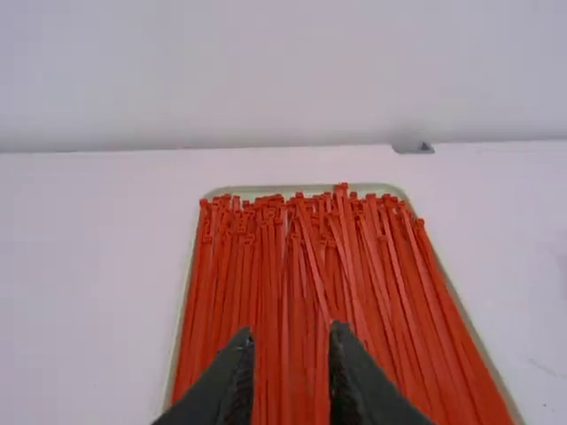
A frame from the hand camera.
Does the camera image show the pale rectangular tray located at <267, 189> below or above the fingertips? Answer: above
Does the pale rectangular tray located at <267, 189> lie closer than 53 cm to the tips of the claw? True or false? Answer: true
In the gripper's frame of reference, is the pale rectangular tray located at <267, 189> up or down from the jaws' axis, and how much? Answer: down by 9.9 cm
